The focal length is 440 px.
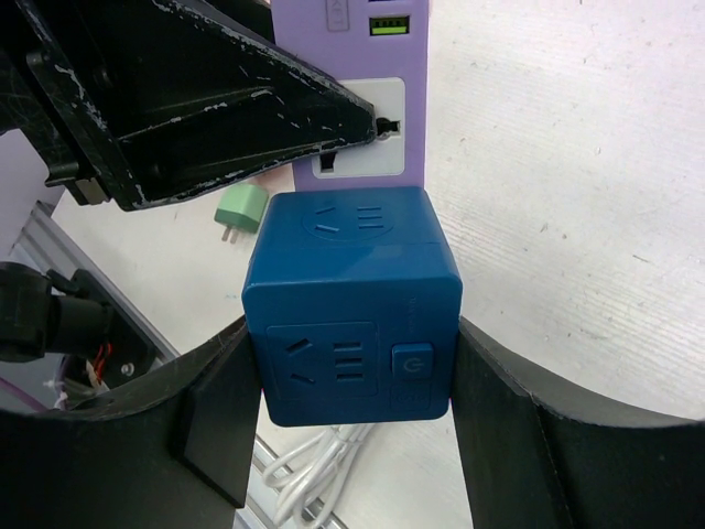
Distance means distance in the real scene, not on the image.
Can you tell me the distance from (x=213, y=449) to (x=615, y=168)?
31.0 centimetres

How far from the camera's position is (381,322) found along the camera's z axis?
0.118 meters

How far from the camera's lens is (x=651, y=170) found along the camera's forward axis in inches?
11.23

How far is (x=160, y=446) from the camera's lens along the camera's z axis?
0.226 feet

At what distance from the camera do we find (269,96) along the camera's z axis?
13.3cm

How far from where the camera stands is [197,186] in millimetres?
144

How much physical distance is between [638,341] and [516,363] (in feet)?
0.720

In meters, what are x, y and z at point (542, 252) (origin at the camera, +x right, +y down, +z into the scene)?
(0.128, -0.013, 0.306)

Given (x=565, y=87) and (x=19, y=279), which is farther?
(x=19, y=279)

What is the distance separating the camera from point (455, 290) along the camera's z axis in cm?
11.4

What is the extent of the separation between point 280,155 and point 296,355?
2.62 inches

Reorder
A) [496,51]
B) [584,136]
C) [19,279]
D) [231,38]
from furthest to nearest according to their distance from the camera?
[19,279]
[496,51]
[584,136]
[231,38]

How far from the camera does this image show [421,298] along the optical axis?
0.376ft

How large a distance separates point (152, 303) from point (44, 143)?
40.1 cm

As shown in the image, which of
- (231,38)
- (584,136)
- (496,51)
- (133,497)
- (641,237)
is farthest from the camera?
(496,51)

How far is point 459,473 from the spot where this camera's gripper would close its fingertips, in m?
0.205

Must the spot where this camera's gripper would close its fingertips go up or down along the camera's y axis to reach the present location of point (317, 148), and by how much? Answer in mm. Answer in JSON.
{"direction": "up", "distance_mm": 59}

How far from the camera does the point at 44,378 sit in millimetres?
556

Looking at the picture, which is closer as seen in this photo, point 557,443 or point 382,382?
point 557,443

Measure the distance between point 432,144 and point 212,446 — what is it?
324 millimetres

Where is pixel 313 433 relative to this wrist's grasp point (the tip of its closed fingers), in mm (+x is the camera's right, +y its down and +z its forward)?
(-38, 117, 210)

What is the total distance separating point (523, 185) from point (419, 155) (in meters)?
0.198

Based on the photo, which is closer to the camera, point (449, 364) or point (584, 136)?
point (449, 364)

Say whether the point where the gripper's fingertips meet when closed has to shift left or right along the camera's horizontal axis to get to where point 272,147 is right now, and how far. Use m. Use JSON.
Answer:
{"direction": "left", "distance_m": 0.028}

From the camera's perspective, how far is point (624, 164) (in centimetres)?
29.4

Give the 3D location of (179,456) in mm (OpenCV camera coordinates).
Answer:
(-32, 33, 76)

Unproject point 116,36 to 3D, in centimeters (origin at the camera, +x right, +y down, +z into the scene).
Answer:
(-6.7, -6.4, 11.8)
